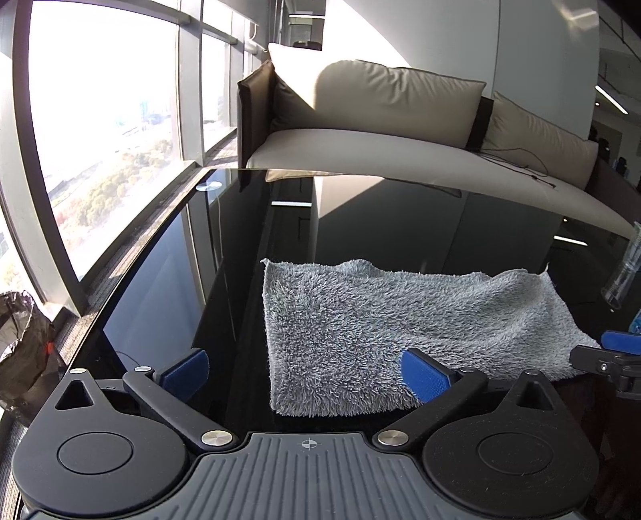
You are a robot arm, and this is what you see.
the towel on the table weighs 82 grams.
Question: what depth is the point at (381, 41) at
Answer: ~108.9 cm

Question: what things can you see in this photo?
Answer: there's a fluffy towel on a glossy black table, a sofa with cushions, a thin black cable, a crinkled bag, big windows and a gripper with blue-tipped fingers.

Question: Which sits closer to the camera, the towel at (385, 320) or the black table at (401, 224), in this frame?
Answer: the towel

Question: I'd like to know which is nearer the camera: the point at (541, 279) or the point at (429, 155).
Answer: the point at (541, 279)

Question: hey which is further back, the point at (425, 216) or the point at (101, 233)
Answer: the point at (101, 233)

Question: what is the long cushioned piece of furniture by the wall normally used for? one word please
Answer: sitting

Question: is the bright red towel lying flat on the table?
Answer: the towel on the table is grey, not bright red.

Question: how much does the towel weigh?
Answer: the towel weighs 82 grams.

